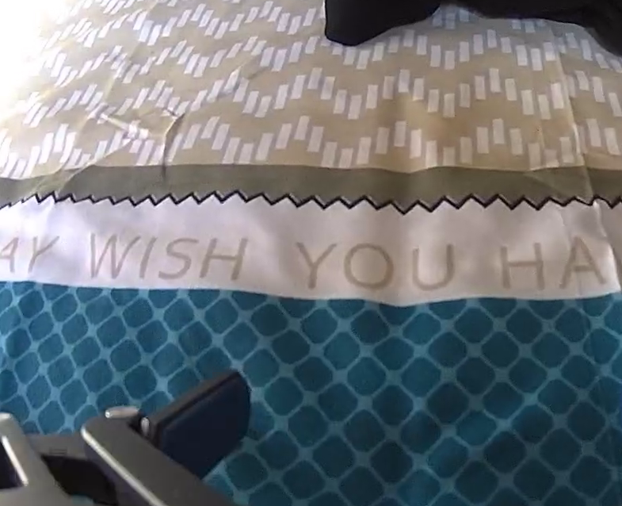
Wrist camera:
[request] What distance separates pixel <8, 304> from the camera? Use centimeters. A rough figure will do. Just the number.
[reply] 20
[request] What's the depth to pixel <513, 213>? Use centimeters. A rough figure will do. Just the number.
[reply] 19
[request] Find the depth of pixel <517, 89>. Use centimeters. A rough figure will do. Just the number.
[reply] 23
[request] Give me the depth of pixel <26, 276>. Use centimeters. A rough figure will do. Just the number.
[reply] 21
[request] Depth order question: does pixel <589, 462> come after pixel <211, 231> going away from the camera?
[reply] no
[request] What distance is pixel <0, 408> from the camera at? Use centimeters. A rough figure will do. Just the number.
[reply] 18
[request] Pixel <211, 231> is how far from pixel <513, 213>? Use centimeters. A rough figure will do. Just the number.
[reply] 11
